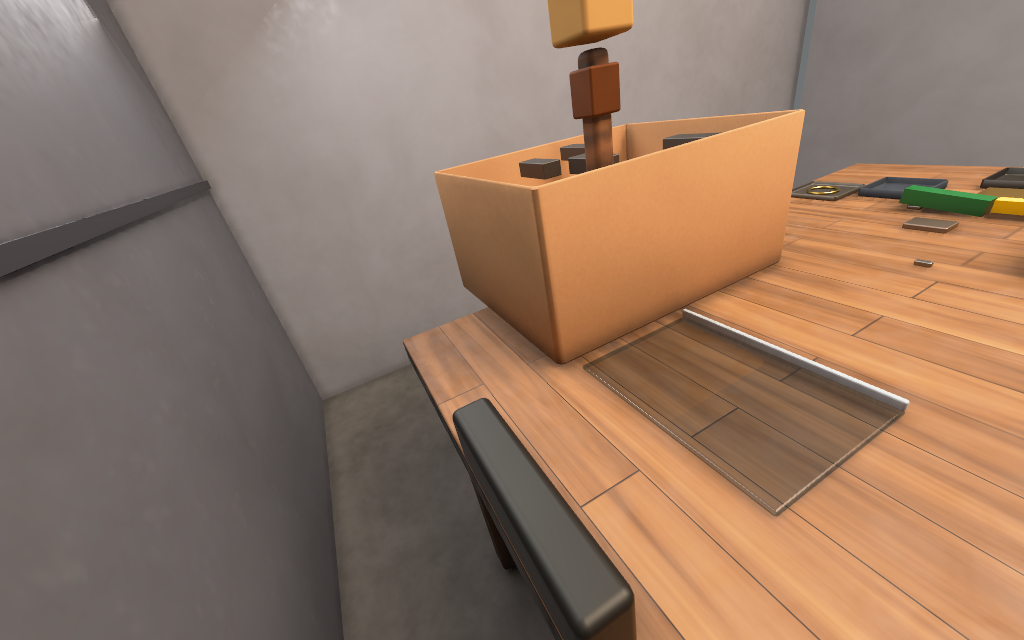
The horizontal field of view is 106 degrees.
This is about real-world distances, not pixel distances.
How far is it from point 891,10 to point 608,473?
317.1 cm

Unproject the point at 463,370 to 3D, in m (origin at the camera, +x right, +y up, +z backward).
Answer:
(-0.083, -0.086, -0.656)

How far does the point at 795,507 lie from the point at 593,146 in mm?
495

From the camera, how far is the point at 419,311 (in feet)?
6.620

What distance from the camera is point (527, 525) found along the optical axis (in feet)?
1.015

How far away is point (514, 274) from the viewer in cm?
63.8

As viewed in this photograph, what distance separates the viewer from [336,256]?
1.741 meters

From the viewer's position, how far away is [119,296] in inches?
25.67

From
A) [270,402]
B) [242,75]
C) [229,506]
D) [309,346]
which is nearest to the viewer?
[229,506]

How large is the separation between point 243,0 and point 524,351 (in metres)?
1.620

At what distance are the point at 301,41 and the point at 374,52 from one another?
258mm

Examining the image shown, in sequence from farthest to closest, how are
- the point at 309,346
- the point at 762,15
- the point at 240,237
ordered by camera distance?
the point at 762,15
the point at 309,346
the point at 240,237

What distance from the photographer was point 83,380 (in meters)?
0.504

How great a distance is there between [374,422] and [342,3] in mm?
1671

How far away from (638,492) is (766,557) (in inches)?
4.54

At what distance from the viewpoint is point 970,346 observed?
49.7cm

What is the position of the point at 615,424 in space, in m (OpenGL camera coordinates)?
(0.132, -0.133, -0.490)

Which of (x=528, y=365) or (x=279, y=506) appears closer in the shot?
(x=528, y=365)

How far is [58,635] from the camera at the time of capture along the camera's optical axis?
356 millimetres

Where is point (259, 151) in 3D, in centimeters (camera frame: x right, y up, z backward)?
(-97.5, 65.0, -148.3)

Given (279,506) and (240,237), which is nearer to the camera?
(279,506)

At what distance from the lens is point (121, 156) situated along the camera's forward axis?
2.840 ft

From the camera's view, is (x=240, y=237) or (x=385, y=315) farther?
(x=385, y=315)
